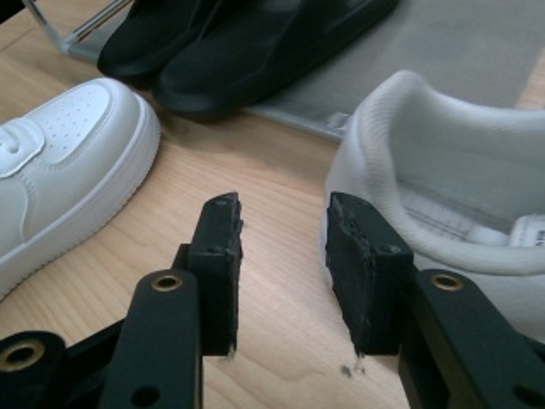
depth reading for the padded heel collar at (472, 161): 17.2 cm
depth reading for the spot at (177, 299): 6.5 cm
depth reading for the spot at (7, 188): 20.6 cm
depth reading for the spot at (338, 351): 18.6 cm
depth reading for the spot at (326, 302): 20.1 cm
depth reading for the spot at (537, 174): 16.0 cm
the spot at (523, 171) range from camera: 16.3 cm
